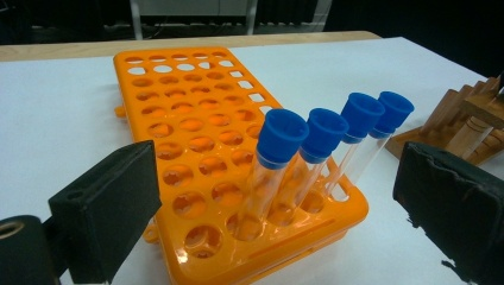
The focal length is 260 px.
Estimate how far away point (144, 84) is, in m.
0.233
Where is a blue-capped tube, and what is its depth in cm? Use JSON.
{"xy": [284, 131], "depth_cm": 9.4}
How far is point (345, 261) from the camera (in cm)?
18.3
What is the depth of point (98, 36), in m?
1.449
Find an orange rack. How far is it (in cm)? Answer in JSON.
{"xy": [199, 103], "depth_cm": 21.8}
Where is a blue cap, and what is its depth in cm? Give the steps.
Pixel: (328, 125)
Edge pixels: (317, 163), (331, 111)
Size in the image = √((331 - 317)² + (163 - 111)²) = 54 px
Real size ≈ 2.2 cm
Distance = focal length × real size / size in the image = 260 × 2.2 / 54 = 10.6 cm
